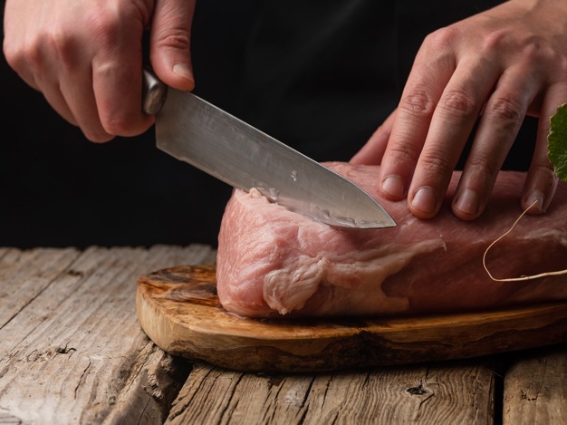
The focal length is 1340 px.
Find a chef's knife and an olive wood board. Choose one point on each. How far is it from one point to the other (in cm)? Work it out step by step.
Chef's knife: at (254, 160), depth ≈ 90.8 cm
Olive wood board: at (350, 338), depth ≈ 83.3 cm
Offset across the image ≈ 12.8 cm
Depth offset = 90.8 − 83.3 = 7.5 cm
Straight-line distance = √(offset across the image² + depth offset²) = √(12.8² + 7.5²) = 14.8 cm
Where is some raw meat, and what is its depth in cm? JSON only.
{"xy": [405, 257], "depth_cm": 86.6}
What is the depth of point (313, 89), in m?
1.189
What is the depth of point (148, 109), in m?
0.912
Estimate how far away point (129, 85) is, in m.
0.901
